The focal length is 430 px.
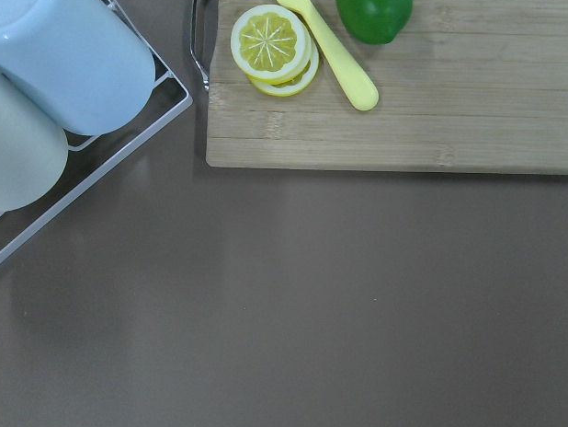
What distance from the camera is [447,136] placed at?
0.332m

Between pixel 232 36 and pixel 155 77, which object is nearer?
pixel 232 36

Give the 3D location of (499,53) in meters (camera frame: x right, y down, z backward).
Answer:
(0.170, -0.126, -0.337)

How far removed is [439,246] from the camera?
1.113 ft

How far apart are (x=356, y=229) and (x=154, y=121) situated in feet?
0.614

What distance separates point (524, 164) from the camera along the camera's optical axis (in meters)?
0.330

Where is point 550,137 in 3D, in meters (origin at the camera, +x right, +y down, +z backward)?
(0.207, -0.059, -0.331)

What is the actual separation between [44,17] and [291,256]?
0.736ft

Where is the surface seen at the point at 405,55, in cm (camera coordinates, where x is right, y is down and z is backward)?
(9.6, -12.5, -33.9)

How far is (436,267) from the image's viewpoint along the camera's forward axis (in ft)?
1.108

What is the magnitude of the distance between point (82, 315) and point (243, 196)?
160mm

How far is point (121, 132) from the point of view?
351 mm

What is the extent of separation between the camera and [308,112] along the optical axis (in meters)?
0.336

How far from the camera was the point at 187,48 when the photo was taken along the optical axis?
36.0 cm

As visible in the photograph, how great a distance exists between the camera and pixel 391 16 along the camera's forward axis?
0.304 meters

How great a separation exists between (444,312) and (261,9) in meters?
0.274

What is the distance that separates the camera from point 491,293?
0.335 m

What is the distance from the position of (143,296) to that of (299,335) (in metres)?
0.128

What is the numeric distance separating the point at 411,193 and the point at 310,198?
0.081 meters
